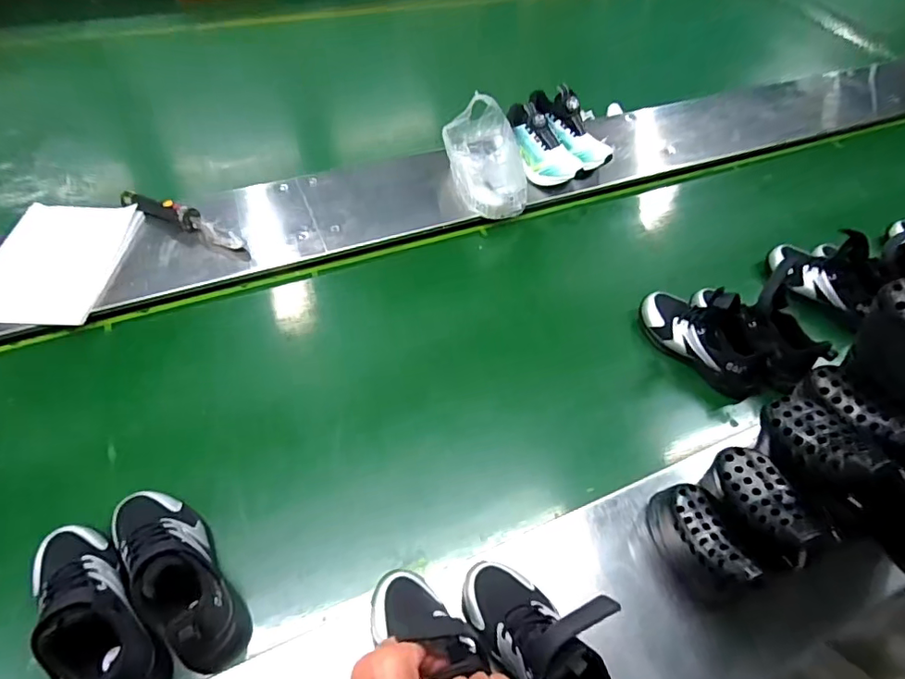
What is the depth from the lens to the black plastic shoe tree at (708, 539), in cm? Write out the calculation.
Edges: (659, 491), (735, 596)
Real size across the line of sight ≈ 14.6 cm
Apparent size = √((735 - 659)² + (596 - 491)²) = 130 px
Focal length ≈ 520 px
Depth = focal length · real size / apparent size = 520 · 14.6 / 130 = 58.4 cm
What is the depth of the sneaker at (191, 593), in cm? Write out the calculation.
Edges: (136, 492), (222, 670)
Real size across the line of sight ≈ 21.3 cm
Apparent size = √((222 - 136)² + (670 - 492)²) = 198 px
Depth = focal length · real size / apparent size = 520 · 21.3 / 198 = 55.9 cm
